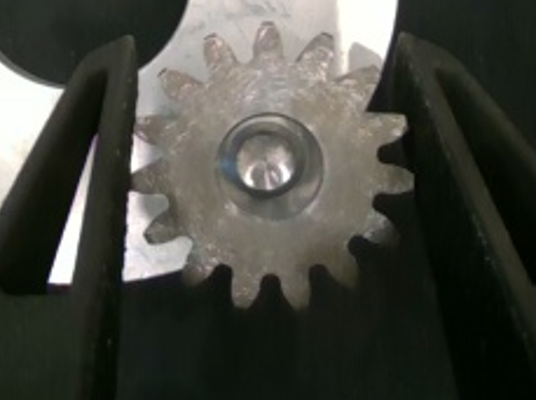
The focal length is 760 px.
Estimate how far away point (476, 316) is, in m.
0.09
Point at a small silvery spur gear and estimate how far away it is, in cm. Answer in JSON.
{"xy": [268, 174], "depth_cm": 10.7}
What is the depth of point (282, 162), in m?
0.11
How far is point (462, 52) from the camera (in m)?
0.17
